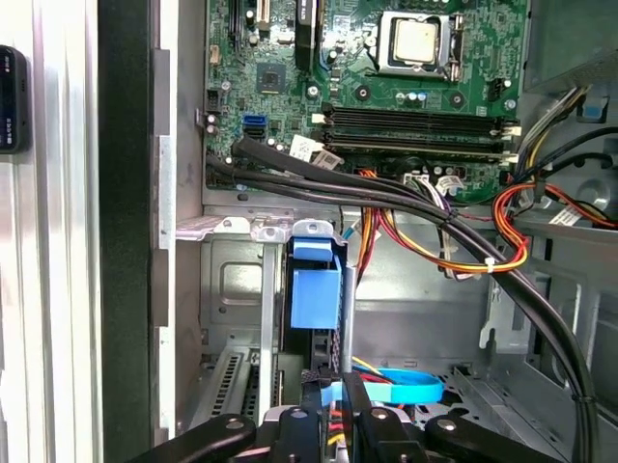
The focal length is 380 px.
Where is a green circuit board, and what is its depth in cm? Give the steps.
Location: (241, 65)
Opposite edges: (206, 79), (519, 79)
Size in the image = 519 - 206 = 313 px
Real size: about 24.5 cm
Distance from the camera = focal length * real size / size in the image = 380 * 24.5 / 313 = 29.7 cm
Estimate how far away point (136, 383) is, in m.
0.149
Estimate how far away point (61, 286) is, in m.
0.317
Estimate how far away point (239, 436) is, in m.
0.100
